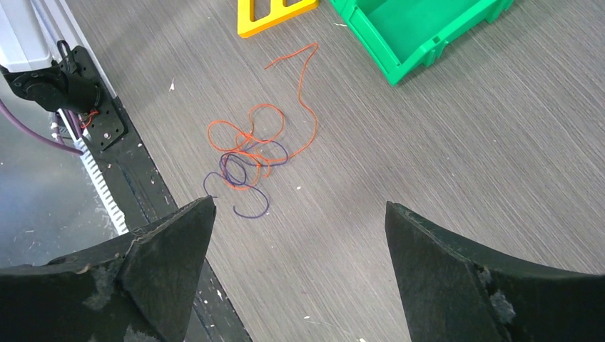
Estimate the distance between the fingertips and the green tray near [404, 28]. I estimate 0.365 meters.
